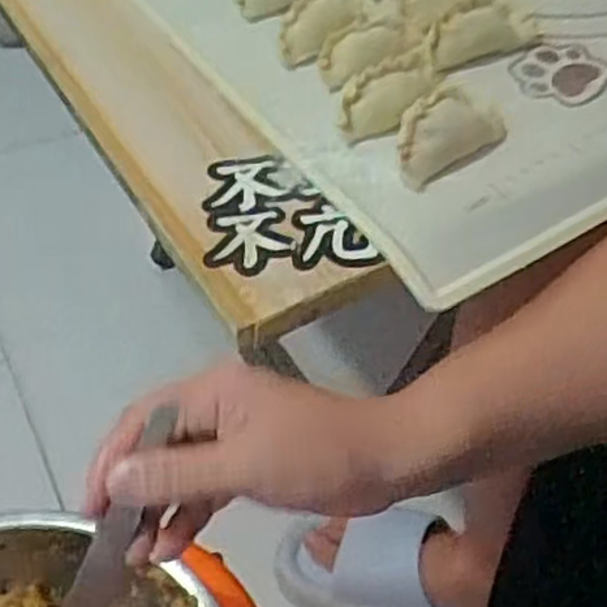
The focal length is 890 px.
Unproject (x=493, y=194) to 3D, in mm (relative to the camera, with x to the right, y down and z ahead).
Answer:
(84, -48, 396)

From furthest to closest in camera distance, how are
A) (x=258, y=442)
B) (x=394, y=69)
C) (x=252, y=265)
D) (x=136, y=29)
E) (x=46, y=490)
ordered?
(x=46, y=490) > (x=136, y=29) > (x=394, y=69) > (x=252, y=265) > (x=258, y=442)

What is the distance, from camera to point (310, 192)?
0.405 meters

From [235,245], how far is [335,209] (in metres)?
0.047

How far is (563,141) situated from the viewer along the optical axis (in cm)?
42.0

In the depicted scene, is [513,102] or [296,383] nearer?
[296,383]

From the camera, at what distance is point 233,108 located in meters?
0.443

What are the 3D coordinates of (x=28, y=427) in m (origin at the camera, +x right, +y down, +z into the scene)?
(-0.308, 0.141, 1.012)

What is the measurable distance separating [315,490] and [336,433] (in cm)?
2.4

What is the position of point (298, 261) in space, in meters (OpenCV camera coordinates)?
(-0.002, -0.017, 0.378)

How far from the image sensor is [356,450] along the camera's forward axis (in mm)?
350

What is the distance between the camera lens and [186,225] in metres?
0.392

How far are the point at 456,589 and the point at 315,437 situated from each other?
46.1 cm

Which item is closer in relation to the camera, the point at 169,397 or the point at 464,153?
the point at 169,397

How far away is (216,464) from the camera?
342mm

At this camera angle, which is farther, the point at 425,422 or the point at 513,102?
the point at 513,102

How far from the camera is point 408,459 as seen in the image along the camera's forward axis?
35.3 centimetres

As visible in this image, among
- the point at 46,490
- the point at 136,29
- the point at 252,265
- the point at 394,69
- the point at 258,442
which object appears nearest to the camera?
the point at 258,442

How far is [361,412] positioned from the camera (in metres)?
0.357

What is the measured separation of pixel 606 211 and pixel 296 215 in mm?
141

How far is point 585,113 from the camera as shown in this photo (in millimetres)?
435

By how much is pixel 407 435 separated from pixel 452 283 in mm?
67

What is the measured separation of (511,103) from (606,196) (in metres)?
0.070
